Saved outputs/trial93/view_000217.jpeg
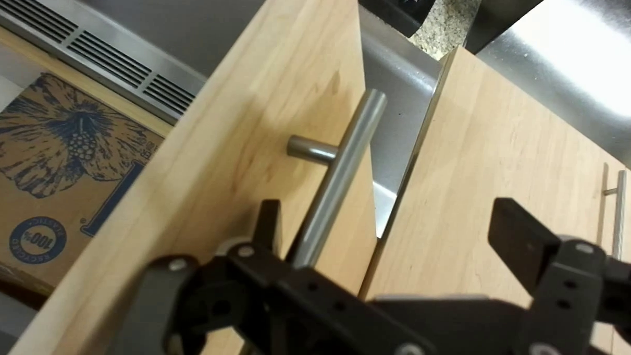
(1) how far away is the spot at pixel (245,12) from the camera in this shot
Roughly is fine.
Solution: 0.39 metres
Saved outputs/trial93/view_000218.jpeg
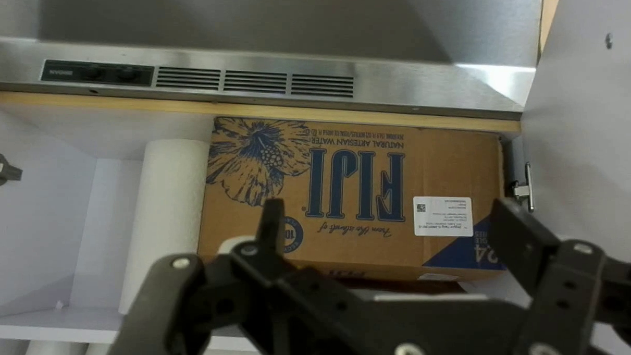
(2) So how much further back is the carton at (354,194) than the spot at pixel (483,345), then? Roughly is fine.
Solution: 0.41 metres
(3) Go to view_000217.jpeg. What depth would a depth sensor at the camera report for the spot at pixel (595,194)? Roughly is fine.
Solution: 0.65 metres
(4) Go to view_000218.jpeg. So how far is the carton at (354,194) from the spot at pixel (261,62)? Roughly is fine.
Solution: 0.21 metres
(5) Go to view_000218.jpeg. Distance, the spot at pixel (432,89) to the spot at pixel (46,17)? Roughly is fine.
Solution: 0.50 metres
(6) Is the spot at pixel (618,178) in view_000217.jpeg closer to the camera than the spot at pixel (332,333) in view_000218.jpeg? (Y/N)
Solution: N
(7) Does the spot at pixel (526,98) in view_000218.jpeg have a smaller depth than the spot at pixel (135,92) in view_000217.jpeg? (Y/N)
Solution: N
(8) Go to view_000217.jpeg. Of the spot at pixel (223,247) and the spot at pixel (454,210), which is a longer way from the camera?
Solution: the spot at pixel (454,210)
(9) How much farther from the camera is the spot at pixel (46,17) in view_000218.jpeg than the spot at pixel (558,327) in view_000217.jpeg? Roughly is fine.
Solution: 0.40 metres
